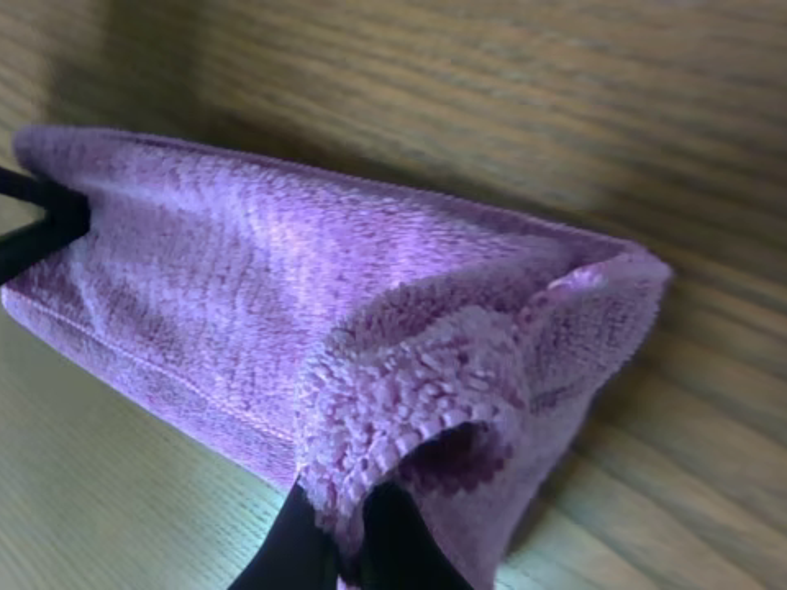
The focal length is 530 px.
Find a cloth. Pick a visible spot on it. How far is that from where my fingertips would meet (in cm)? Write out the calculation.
Where the fingertips would meet: pixel (339, 487), depth ≈ 9.5 cm
Cloth: pixel (322, 297), depth ≈ 16.6 cm
Forward = object depth - fingertip depth = 16.6 - 9.5 = 7.1 cm
Right of the fingertips ≈ -0.6 cm
Down from the fingertips ≈ -3.3 cm
Total distance = sqrt(forward^2 + right^2 + down^2) = sqrt(7.1^2 + (-0.6)^2 + (-3.3)^2) = 7.9 cm
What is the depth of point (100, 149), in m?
0.195
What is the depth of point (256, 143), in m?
0.189
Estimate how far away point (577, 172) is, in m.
0.141
